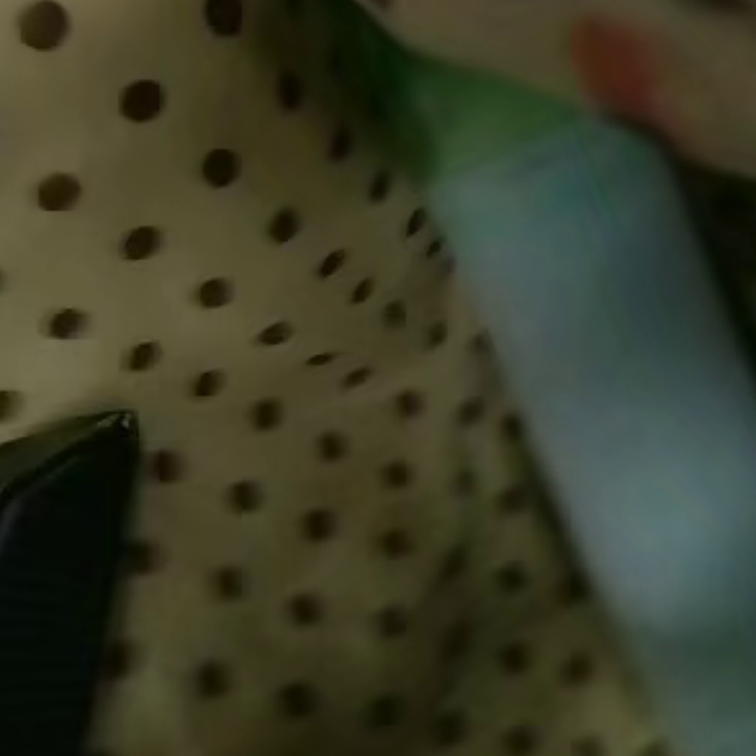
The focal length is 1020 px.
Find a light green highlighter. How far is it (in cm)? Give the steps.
Pixel: (556, 207)
Edge pixels: (521, 406), (724, 311)
Apparent size = sqrt((724 - 521)**2 + (406 - 311)**2) = 224 px
Physical size ~ 2.2 cm
Distance = focal length * physical size / apparent size = 1020 * 2.2 / 224 = 10.0 cm
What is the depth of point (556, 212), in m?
0.094
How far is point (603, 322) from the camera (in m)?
0.098
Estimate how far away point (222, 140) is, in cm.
9.3
